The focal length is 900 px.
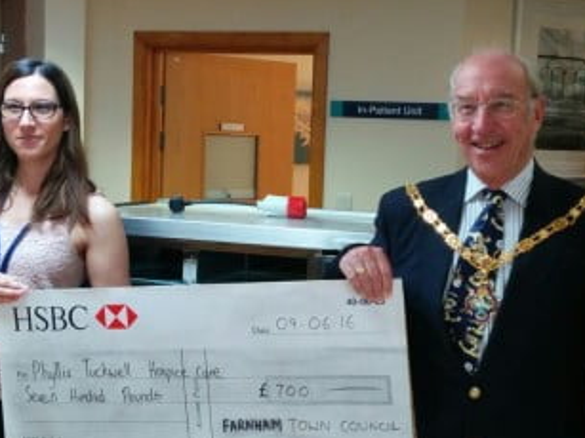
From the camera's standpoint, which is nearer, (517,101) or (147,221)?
(517,101)

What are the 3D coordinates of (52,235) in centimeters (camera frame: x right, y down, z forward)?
(-46, 3, 172)

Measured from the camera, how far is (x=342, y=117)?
4568 mm

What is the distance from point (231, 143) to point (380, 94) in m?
1.33

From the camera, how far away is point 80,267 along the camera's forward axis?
69.1 inches

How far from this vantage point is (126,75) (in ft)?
15.8

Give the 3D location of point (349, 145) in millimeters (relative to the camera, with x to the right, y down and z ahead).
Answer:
(291, -373, 4565)

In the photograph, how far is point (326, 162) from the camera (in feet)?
15.1

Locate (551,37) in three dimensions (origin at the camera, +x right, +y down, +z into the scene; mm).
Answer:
(1297, -911, 4476)

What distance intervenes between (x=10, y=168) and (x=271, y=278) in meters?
0.62

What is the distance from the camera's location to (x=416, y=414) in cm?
156

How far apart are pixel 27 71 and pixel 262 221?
0.64 metres

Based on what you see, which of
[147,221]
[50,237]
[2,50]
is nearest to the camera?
[50,237]

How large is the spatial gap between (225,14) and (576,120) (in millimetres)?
1898

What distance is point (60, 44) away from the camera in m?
4.49

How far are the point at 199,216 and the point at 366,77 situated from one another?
2.52m

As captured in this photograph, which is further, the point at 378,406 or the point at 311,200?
the point at 311,200

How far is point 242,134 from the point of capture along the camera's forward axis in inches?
221

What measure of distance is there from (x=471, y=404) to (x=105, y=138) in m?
3.67

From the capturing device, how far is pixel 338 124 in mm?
4576

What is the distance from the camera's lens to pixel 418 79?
4.44m

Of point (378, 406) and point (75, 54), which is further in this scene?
point (75, 54)

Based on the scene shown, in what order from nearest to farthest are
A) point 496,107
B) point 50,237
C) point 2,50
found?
point 496,107 → point 50,237 → point 2,50
